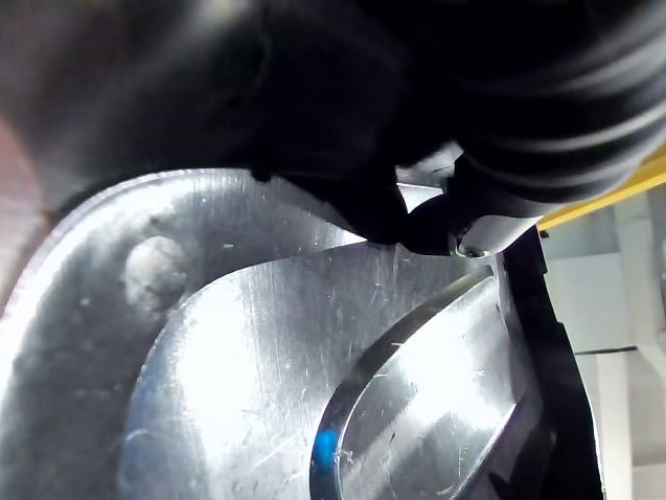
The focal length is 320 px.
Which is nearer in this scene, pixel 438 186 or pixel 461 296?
pixel 438 186

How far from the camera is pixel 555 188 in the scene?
0.169ft

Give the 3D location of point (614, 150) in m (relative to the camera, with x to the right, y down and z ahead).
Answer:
(0.037, -0.013, 0.041)

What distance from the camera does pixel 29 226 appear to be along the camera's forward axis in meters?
0.051

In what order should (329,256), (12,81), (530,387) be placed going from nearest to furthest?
(12,81), (329,256), (530,387)

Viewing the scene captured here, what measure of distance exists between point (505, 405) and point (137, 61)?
0.719 feet

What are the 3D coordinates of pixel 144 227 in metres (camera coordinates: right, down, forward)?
(-0.037, -0.004, 0.063)

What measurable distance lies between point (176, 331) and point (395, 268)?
0.074m

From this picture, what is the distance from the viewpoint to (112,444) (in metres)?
0.061

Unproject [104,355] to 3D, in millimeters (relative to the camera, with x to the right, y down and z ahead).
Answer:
(-43, 20, 60)

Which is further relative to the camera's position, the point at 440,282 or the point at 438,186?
the point at 440,282

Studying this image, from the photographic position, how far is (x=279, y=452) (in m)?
0.085

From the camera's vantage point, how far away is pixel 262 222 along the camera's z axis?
0.078 m

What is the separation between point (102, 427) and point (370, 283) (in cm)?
7.7

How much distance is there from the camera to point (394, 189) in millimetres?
93

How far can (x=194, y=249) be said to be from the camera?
0.230 ft

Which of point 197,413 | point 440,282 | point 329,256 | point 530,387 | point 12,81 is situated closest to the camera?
point 12,81

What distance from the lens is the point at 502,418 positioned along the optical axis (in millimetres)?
175

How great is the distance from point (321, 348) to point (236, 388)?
2.7cm

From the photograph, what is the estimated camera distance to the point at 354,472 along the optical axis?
0.336ft

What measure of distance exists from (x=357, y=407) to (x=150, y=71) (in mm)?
104

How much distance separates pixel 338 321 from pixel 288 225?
0.036 metres
